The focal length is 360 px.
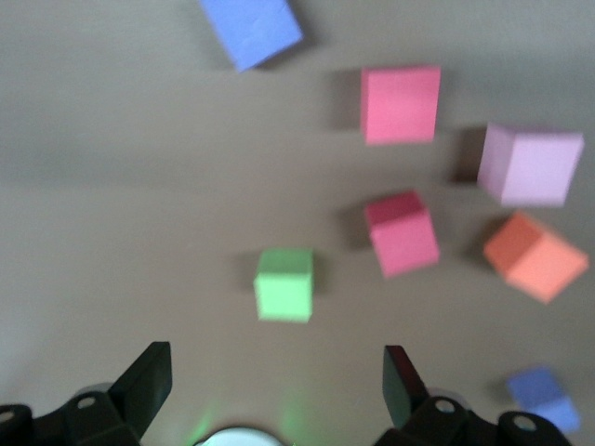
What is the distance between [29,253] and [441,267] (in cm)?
54.0

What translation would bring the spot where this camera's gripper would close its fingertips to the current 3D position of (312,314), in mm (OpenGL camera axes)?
(28, -60, -337)

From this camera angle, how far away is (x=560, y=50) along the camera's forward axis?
0.337 meters

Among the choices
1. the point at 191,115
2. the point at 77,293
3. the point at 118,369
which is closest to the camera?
the point at 191,115

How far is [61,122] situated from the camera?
39.0 centimetres

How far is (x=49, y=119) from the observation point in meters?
0.389

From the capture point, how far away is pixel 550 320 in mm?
488

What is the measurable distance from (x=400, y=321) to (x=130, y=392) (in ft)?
1.436

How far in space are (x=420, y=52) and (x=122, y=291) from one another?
0.471m

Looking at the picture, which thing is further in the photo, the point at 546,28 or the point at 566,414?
the point at 566,414

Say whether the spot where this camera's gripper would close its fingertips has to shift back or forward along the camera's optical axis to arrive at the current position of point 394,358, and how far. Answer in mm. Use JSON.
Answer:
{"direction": "back", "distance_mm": 28}

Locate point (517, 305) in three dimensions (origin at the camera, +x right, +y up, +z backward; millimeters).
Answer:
(291, -105, -479)

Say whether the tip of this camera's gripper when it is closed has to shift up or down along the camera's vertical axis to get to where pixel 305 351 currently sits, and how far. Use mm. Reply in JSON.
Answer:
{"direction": "down", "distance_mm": 123}

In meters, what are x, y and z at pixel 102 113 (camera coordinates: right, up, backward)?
(-0.212, 0.122, -0.384)

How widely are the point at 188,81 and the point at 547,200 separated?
0.375m

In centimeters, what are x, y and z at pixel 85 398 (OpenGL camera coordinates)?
(-6.4, -5.1, -10.5)

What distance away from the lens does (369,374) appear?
552mm

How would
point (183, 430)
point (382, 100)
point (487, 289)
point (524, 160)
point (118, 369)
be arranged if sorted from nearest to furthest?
1. point (382, 100)
2. point (524, 160)
3. point (487, 289)
4. point (118, 369)
5. point (183, 430)

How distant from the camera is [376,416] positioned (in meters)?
0.598

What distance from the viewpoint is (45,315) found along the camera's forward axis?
526 millimetres

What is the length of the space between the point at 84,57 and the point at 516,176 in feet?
1.438

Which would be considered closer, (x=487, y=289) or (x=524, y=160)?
(x=524, y=160)

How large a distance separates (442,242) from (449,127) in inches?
5.52

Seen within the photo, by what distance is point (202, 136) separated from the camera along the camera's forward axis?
1.281 ft

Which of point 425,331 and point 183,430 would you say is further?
point 183,430

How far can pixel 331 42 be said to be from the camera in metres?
0.343

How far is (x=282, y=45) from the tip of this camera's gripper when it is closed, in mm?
246
